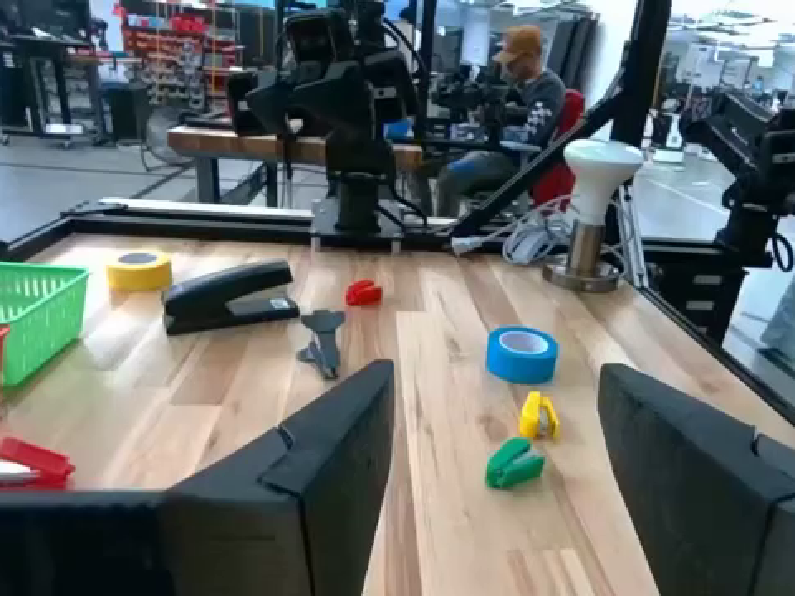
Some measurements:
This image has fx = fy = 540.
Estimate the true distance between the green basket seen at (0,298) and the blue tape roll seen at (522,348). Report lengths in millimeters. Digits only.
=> 453
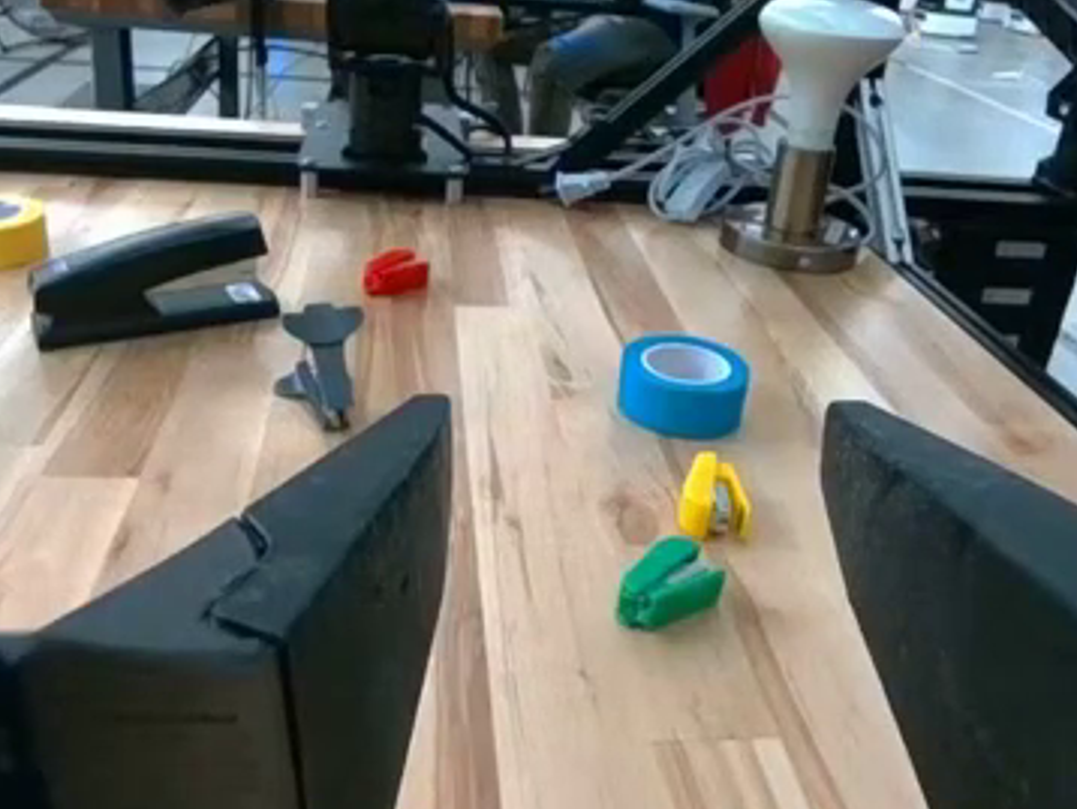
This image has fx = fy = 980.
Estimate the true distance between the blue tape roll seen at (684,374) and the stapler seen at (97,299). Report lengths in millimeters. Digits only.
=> 290
